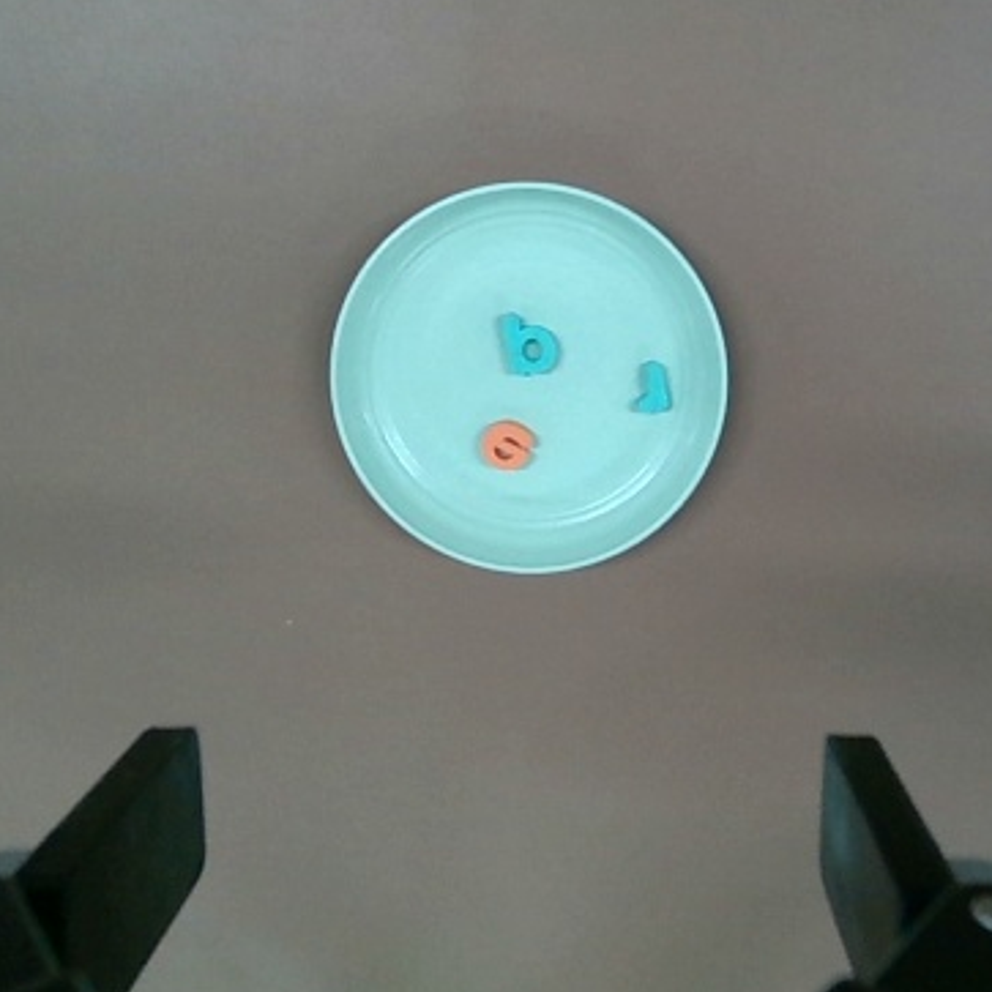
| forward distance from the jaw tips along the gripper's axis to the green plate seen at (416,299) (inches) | 15 |
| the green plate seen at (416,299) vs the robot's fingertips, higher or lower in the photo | higher |
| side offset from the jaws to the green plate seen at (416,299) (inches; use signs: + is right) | -3 |
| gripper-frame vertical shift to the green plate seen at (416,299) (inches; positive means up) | 2 |
